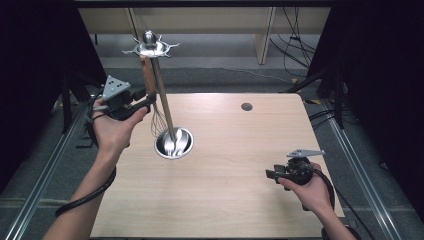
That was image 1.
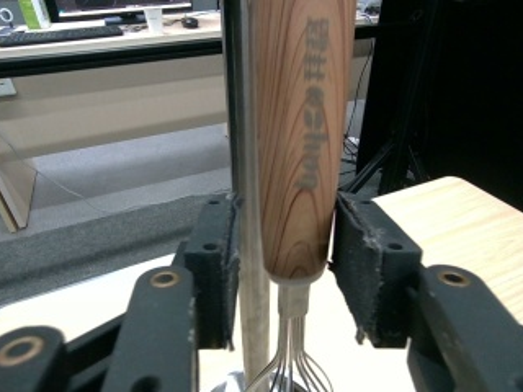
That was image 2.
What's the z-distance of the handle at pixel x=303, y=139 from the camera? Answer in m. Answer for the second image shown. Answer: It's about 0.089 metres away.
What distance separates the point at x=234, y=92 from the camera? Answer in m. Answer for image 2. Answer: It's 0.137 metres away.
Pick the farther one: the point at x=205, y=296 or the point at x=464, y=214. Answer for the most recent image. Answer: That's the point at x=464, y=214.
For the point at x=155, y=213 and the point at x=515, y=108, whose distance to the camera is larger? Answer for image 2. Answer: The point at x=155, y=213 lies farther out.
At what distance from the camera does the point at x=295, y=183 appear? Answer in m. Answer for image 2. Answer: Looks like 0.094 metres.
